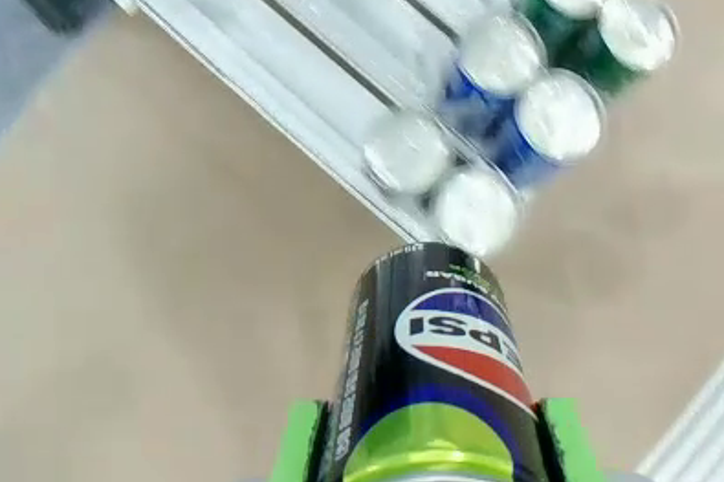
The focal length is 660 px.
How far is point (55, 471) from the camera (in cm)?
47.2
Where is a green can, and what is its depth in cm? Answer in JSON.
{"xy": [631, 39], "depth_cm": 37.8}
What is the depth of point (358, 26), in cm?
50.8
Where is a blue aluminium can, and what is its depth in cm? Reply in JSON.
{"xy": [554, 125], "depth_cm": 37.0}
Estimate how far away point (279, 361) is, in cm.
49.3
